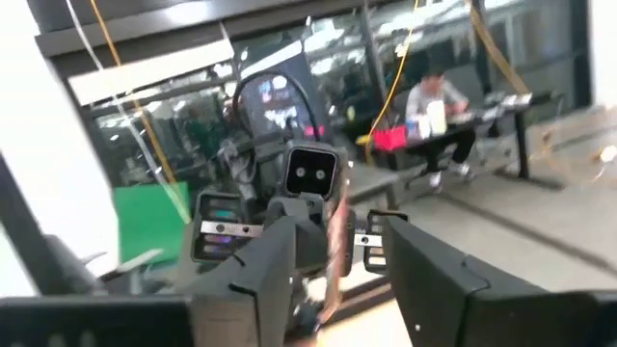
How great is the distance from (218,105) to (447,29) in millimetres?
2945

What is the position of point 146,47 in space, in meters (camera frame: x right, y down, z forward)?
(-1.681, -1.263, 3.092)

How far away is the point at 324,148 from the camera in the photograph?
283 millimetres

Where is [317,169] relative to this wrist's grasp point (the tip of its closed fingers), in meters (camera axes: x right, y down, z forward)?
(-0.007, -0.023, 0.176)

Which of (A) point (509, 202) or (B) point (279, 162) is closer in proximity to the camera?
(B) point (279, 162)

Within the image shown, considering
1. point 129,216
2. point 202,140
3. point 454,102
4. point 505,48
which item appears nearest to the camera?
point 454,102

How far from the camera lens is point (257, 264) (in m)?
0.069

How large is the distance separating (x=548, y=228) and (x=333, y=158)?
259.3cm

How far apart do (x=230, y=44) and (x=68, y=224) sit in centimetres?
230.2

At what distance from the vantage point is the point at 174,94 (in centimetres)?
341.2

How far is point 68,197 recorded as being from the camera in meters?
2.803

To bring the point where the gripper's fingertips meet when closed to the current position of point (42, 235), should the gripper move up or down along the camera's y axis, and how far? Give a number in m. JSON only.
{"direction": "down", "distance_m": 0.087}

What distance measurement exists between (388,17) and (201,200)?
4.000 m

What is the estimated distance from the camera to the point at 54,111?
283.8cm

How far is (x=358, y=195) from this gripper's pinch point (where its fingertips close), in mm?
942

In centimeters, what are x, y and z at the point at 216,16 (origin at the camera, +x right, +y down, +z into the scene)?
(-96.9, -155.8, 307.2)

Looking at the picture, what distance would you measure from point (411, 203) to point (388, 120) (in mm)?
1028

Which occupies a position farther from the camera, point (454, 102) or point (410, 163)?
point (410, 163)

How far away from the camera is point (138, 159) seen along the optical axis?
344.9 centimetres

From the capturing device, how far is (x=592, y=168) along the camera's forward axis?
113.64 inches

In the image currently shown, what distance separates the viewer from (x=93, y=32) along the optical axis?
113.20 inches

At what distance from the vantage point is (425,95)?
244.5 cm

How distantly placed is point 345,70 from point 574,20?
10.769 feet

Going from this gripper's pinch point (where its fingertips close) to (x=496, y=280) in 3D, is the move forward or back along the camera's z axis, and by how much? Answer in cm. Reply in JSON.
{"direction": "back", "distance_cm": 4.8}

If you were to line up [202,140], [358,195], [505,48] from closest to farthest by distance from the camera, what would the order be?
[358,195] → [202,140] → [505,48]

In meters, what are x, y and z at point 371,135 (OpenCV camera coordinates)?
(0.475, -0.319, 2.585)
